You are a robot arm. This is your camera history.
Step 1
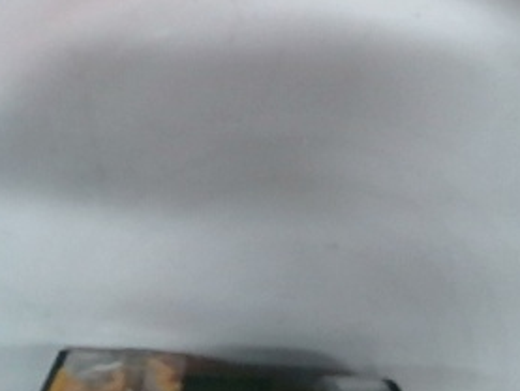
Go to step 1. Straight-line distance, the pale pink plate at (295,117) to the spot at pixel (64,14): 43 mm.
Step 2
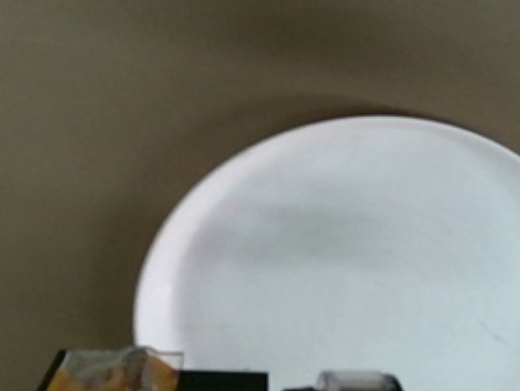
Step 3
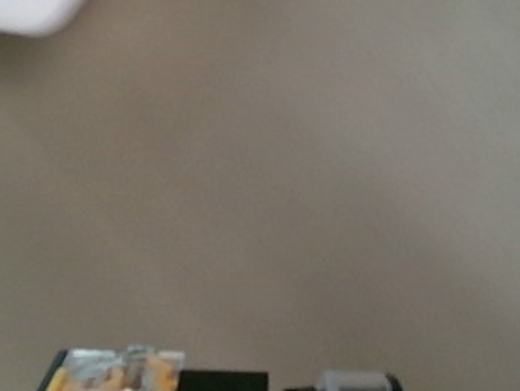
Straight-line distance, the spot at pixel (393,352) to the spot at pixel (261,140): 202 mm.
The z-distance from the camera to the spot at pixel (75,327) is 664 mm.
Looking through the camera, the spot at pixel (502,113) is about 544 mm away.
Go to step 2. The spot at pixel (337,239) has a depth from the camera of 286 mm.
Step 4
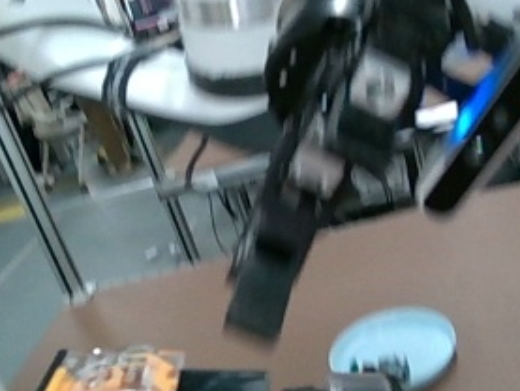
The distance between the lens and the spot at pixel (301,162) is 314 mm.
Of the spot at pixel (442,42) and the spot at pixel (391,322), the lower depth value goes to the spot at pixel (442,42).
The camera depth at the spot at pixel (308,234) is 342 mm.
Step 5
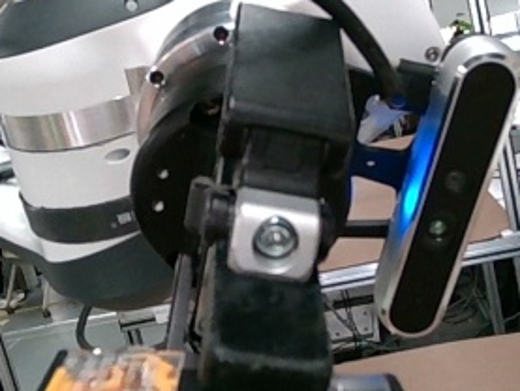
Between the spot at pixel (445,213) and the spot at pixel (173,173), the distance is 82 mm.
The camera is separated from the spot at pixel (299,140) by 151 mm.
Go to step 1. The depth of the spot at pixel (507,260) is 142 mm.
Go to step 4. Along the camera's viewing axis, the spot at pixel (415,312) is 1113 mm out.
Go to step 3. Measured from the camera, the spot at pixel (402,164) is 569 mm away.
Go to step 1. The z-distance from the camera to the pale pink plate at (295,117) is 132 mm.
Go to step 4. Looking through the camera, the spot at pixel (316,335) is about 1174 mm away.
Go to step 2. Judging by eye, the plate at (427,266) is 290 mm from the camera.
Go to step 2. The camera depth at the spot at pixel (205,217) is 282 mm.
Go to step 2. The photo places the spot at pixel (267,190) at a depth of 278 mm.
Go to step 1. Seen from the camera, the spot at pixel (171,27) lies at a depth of 124 mm.
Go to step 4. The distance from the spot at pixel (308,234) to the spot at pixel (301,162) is 43 mm.
